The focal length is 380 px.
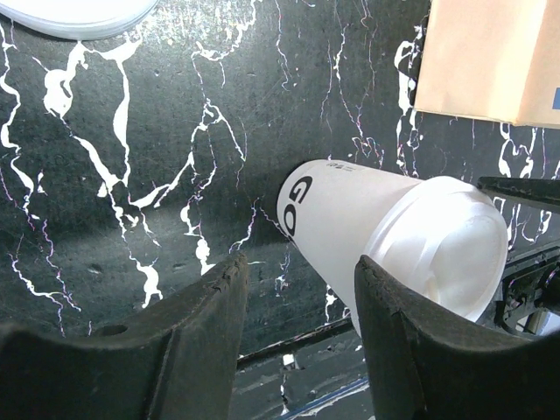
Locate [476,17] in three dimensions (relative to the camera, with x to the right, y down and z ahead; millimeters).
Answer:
(130, -127, 241)

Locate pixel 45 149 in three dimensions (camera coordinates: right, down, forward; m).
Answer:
(-0.110, -0.028, 0.184)

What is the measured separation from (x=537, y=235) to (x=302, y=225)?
1.252 feet

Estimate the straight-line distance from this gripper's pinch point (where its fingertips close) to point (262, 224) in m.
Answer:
0.104

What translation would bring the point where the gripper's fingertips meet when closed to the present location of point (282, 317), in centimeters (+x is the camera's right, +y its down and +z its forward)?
(-0.6, 6.1, 13.3)

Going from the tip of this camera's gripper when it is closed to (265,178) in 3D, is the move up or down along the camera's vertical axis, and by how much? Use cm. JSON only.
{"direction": "up", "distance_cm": 3.9}

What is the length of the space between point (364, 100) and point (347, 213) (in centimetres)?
12.0

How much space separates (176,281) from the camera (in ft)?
0.768

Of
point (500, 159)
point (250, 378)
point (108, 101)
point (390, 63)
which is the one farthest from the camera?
point (500, 159)

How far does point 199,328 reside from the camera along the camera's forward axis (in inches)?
3.25

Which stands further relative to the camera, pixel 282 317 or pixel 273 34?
pixel 282 317

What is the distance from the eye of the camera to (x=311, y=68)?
236mm

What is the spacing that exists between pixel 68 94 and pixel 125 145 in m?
0.033

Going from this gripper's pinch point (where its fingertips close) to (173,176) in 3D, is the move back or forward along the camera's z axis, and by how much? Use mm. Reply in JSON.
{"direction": "forward", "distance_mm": 66}

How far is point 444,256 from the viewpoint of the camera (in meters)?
0.158

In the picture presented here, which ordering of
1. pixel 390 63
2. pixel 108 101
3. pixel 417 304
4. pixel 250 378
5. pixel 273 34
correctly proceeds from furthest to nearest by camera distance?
pixel 250 378, pixel 390 63, pixel 273 34, pixel 108 101, pixel 417 304

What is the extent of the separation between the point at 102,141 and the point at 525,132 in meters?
0.381

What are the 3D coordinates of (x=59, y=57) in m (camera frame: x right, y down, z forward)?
(-0.099, -0.069, 0.176)

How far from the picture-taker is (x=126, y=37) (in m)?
0.186

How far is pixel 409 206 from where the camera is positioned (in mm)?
150

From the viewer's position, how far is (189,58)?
20.1 centimetres

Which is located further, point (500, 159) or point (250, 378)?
point (500, 159)

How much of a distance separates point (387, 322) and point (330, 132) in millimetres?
187

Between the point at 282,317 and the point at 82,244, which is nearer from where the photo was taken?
the point at 82,244

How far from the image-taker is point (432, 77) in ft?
0.881

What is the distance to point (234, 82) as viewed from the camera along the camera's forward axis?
216mm

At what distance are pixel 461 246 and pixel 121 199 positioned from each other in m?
0.171
